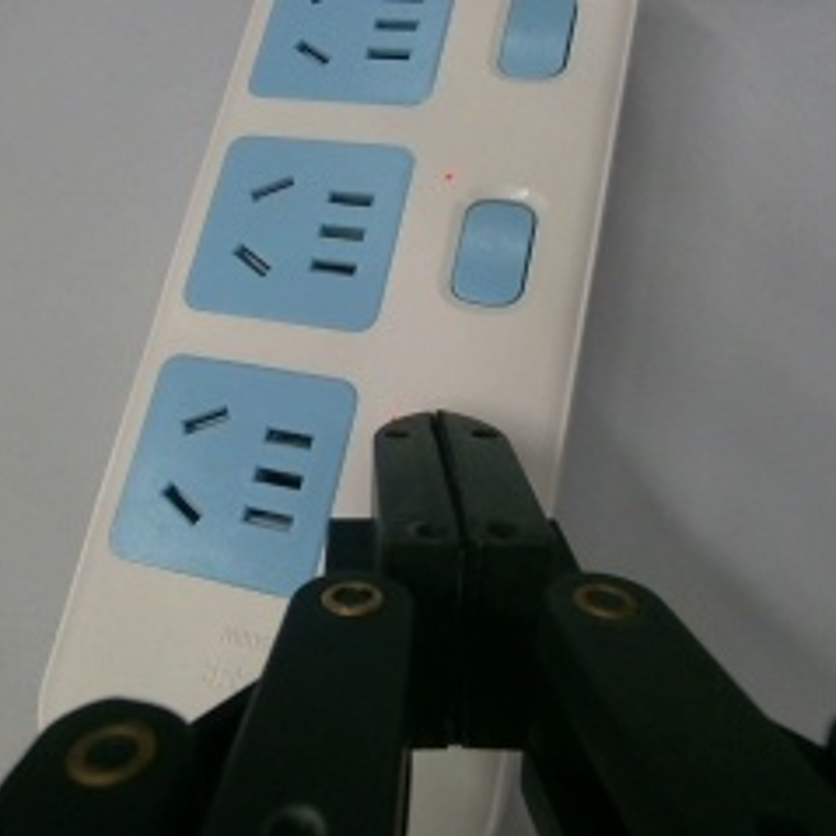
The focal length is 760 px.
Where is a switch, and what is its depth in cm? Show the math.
Location: (494, 257)
Opposite edges: (458, 245), (527, 259)
Apparent size = sqrt((527 - 458)^2 + (259 - 245)^2) = 70 px
True size: about 1.1 cm
Distance = focal length * true size / apparent size = 760 * 1.1 / 70 = 11.9 cm
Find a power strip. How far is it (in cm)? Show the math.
Location: (376, 299)
Opposite edges: (158, 309), (564, 429)
Apparent size = sqrt((564 - 158)^2 + (429 - 309)^2) = 423 px
True size: about 6.9 cm
Distance = focal length * true size / apparent size = 760 * 6.9 / 423 = 12.4 cm
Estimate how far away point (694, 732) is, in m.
0.053
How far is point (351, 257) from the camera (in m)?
0.123
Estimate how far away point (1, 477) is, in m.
0.160
